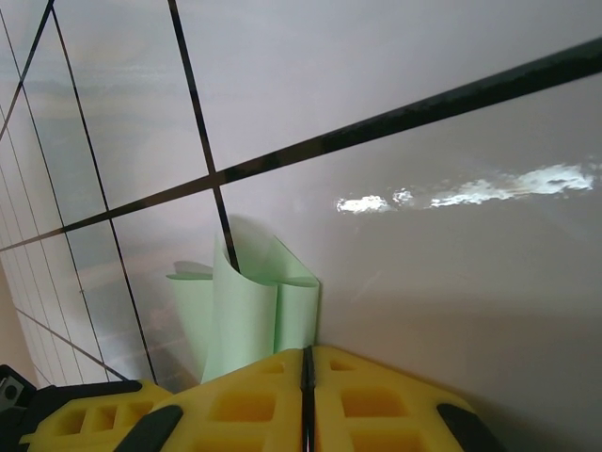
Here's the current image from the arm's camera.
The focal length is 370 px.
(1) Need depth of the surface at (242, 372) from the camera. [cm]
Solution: 7.6 centimetres
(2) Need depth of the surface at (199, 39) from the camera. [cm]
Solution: 9.7 centimetres
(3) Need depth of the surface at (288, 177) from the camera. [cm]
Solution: 8.6 centimetres
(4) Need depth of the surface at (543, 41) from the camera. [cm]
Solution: 4.7 centimetres
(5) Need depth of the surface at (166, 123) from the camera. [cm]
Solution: 12.0 centimetres
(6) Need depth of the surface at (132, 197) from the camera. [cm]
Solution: 15.4 centimetres
